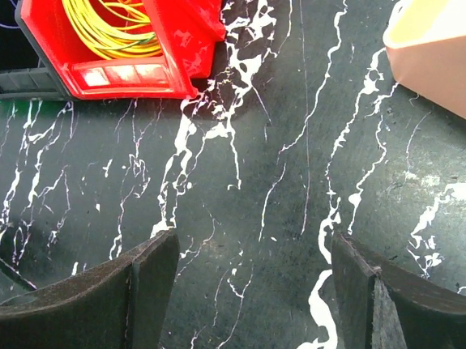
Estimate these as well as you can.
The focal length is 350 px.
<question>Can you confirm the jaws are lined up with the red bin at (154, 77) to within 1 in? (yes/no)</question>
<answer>no</answer>
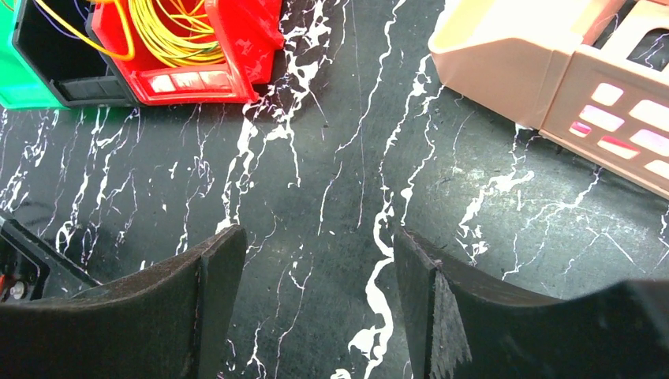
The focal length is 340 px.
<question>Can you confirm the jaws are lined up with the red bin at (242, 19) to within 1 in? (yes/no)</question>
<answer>no</answer>
